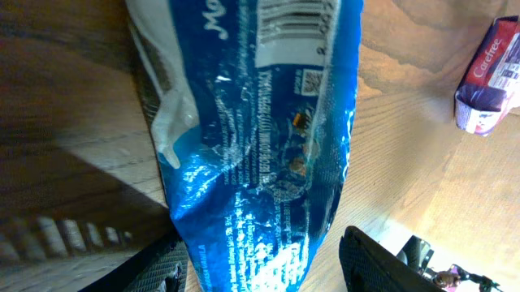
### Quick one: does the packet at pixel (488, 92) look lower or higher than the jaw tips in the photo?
Higher.

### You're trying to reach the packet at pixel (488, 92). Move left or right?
Right.

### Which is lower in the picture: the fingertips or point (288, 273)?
Point (288, 273).

